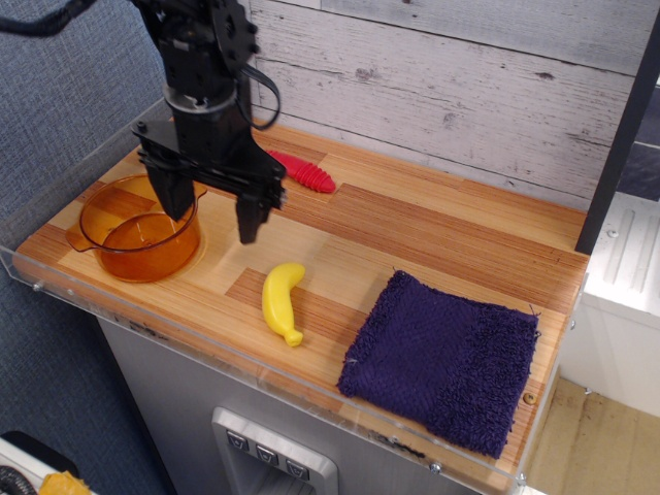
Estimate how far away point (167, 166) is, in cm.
39.7
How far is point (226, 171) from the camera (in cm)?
39.7
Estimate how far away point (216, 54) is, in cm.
32.4
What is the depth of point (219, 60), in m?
0.330
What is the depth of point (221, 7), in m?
0.298
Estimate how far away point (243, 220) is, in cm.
39.9
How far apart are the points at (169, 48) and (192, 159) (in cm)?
7.4
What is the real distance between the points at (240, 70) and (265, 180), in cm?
7.0
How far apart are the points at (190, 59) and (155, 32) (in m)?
0.025
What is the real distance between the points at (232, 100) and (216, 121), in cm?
1.5
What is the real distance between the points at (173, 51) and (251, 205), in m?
0.104
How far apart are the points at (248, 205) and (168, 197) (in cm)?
6.2
